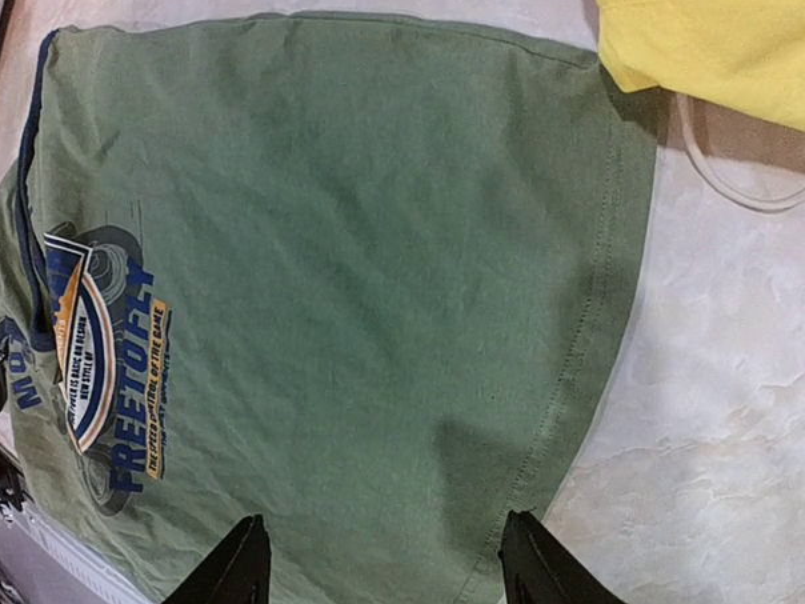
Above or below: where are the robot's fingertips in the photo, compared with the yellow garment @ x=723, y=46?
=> below
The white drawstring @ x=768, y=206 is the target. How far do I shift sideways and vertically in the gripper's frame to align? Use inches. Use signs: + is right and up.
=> (+6.8, +2.6)
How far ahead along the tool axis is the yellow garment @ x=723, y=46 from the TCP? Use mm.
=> 59
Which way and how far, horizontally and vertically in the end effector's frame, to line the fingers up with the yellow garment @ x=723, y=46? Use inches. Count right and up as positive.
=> (+4.2, +4.7)
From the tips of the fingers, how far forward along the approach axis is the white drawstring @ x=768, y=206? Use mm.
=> 90
